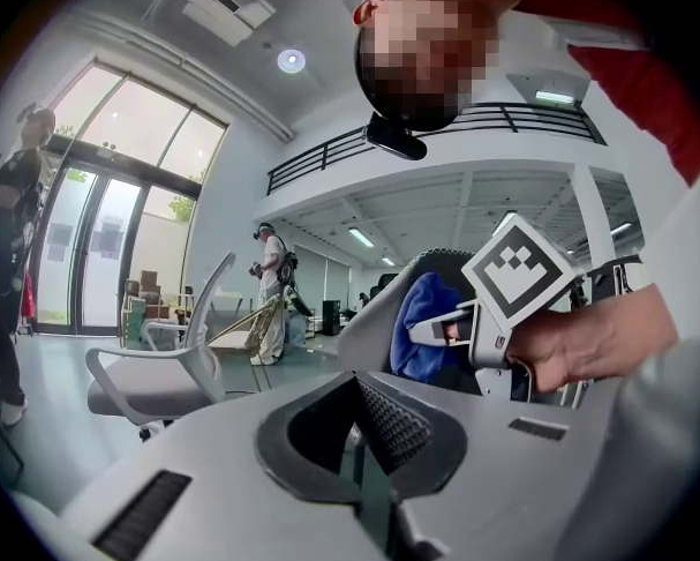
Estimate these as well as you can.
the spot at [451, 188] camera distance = 2.59 metres
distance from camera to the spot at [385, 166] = 2.17 metres
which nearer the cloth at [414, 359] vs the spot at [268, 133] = The cloth at [414, 359]
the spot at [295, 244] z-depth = 4.75 metres
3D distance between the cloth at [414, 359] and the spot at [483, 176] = 3.32 metres
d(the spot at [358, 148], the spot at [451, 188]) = 1.79 metres
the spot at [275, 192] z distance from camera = 3.30 metres
